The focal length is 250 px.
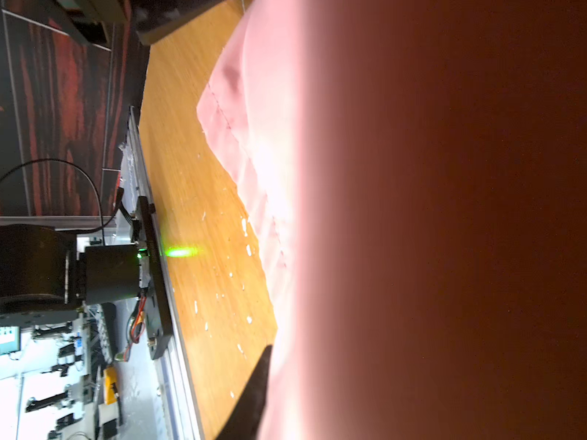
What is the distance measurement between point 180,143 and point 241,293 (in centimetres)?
17.2

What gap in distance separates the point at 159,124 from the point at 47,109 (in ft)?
0.870

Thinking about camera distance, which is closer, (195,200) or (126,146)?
(195,200)

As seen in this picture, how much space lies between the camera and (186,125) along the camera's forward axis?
24.3 centimetres

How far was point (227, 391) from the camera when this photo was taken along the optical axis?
0.176 metres

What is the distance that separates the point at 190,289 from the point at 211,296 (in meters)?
0.048

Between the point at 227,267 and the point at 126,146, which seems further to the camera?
the point at 126,146

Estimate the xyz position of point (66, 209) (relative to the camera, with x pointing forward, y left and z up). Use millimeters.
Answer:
(565, 501, 22)

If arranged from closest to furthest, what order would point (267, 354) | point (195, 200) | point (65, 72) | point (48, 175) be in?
point (267, 354) < point (195, 200) < point (65, 72) < point (48, 175)

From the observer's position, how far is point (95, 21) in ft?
0.370

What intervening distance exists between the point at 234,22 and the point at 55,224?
0.634 metres

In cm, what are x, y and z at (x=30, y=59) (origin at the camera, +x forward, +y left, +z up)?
(37.8, 38.7, 22.2)

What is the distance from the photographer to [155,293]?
11.14 inches

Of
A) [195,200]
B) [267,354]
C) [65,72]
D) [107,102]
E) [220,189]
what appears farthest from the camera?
[107,102]

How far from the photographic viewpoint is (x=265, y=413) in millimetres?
64

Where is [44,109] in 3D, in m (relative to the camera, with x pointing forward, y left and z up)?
(0.426, 0.414, 0.172)

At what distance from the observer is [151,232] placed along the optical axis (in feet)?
1.083

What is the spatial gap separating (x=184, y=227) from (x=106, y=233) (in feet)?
1.638

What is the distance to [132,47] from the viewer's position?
1.376 feet

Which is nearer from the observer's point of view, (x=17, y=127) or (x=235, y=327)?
(x=235, y=327)

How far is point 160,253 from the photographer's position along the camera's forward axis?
1.011 ft

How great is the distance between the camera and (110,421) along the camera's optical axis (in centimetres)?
56.5

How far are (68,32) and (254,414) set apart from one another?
0.536ft
